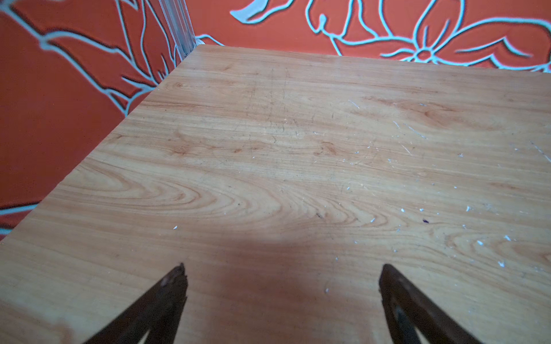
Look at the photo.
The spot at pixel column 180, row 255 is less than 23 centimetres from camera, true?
yes

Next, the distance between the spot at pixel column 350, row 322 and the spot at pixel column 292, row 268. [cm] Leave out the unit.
5.3

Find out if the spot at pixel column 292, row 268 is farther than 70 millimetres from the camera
yes

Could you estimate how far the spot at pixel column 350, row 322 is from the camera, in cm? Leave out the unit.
13.9

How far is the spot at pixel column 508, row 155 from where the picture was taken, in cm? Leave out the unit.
23.0

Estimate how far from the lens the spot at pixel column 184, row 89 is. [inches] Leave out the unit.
12.7

